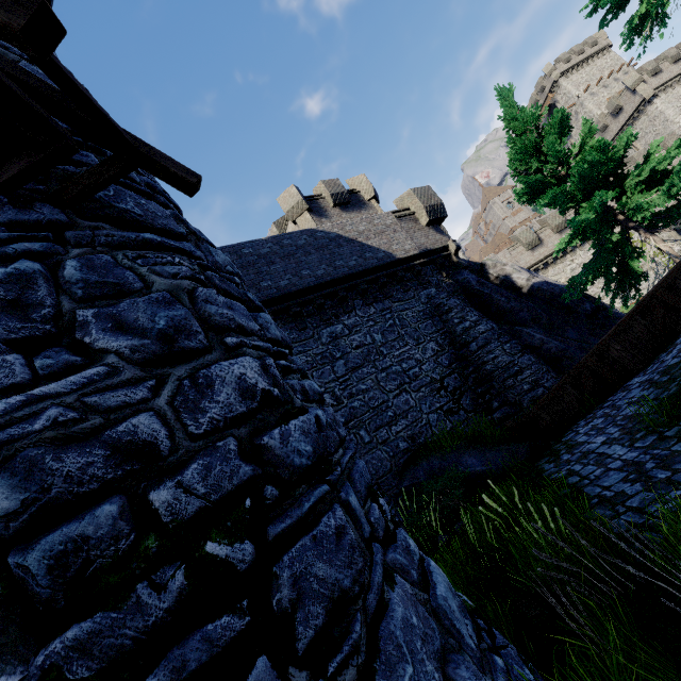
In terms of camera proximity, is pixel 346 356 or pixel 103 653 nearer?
pixel 103 653

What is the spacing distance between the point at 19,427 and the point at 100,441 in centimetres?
32

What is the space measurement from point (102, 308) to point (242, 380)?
1.02m

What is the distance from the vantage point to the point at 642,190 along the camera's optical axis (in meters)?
12.1

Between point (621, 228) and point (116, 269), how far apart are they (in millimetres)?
15643

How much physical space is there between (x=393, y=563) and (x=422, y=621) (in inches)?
18.6

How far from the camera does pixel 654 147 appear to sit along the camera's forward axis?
38.9 feet

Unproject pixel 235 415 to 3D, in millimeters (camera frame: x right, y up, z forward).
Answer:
(-662, -474, 2150)

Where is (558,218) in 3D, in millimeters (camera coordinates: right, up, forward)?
(19911, 11148, 31156)

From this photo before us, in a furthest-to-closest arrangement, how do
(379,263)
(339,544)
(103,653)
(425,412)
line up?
(379,263) > (425,412) > (339,544) > (103,653)

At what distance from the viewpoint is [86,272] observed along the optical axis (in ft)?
7.77

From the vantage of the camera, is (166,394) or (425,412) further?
(425,412)

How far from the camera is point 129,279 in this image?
2.46 meters

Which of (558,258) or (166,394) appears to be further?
(558,258)

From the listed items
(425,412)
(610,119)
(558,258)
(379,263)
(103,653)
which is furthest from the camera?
(610,119)

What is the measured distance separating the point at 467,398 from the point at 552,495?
258 inches

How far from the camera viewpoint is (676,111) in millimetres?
40750

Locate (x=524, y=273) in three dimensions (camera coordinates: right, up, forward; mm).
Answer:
(8410, 3047, 15602)

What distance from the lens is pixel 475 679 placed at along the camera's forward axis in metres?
2.27

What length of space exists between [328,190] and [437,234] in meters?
8.17

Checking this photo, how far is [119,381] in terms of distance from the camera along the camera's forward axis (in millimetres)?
1851

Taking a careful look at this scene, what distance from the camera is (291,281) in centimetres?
1202

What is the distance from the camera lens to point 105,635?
4.53 ft
